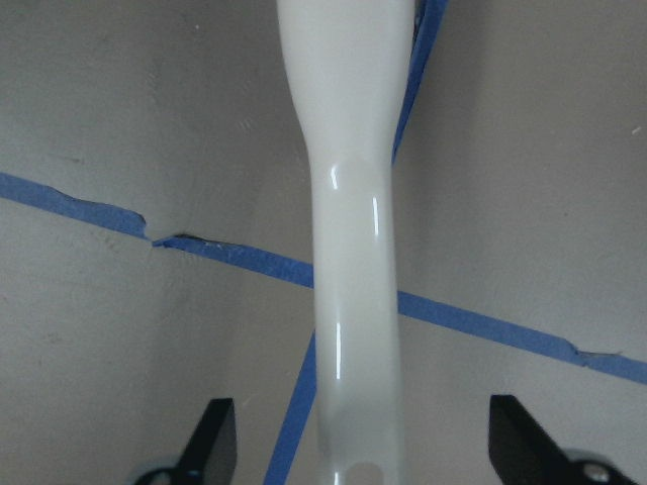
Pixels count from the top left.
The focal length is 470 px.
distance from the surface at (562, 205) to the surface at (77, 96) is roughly 19.7 cm
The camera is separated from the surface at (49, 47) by 17.6 cm.
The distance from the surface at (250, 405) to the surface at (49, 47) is 16.7 cm.
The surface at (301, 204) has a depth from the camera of 19.0 cm.
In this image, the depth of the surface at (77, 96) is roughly 18.0 cm.
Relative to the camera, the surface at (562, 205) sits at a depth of 19.1 cm.
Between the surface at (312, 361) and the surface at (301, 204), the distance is 7.0 cm.
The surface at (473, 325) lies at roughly 20.2 cm from the camera.
